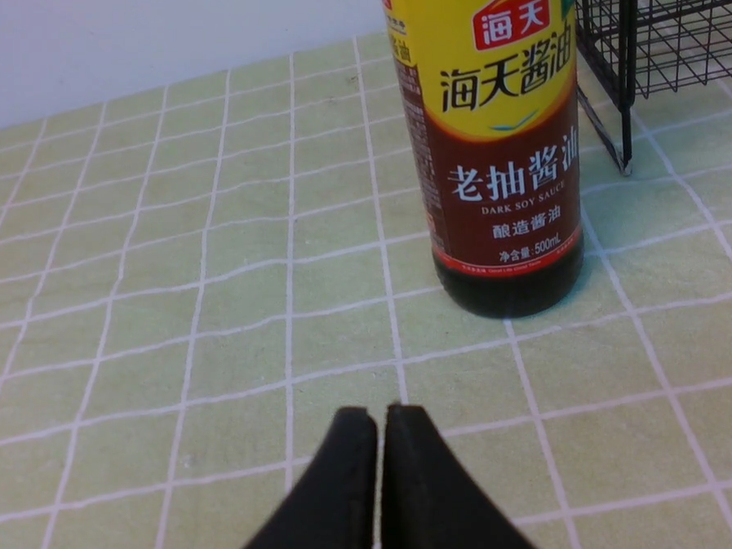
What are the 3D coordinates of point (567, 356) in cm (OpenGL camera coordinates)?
(8.1, -3.3, -29.7)

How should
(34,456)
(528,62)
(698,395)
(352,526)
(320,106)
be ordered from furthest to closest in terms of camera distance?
(320,106) > (34,456) > (698,395) > (528,62) > (352,526)

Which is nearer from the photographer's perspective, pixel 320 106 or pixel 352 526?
pixel 352 526

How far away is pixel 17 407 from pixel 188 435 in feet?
0.299

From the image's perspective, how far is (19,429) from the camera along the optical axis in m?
0.326

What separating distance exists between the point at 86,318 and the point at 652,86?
1.072 feet

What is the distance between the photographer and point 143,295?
0.378m

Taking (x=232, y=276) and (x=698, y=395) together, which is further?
(x=232, y=276)

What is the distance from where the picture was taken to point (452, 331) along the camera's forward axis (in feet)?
1.045

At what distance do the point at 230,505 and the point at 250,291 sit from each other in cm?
11.8

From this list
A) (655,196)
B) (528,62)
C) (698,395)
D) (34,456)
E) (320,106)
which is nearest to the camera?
(528,62)

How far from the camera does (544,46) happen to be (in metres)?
0.237

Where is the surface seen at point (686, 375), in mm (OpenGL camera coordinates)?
(121, -38, -279)

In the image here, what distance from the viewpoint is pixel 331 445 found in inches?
3.91

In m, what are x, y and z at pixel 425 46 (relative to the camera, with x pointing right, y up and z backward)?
(0.019, 0.073, -0.236)

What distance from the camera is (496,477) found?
264 millimetres

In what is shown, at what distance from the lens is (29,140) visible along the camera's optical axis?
53.3 cm

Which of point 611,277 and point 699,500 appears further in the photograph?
point 611,277

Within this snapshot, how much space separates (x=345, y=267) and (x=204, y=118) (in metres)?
0.201

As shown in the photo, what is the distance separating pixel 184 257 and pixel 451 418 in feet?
0.599

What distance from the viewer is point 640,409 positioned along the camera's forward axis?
0.273 m

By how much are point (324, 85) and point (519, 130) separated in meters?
0.275

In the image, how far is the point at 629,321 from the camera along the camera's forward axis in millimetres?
303
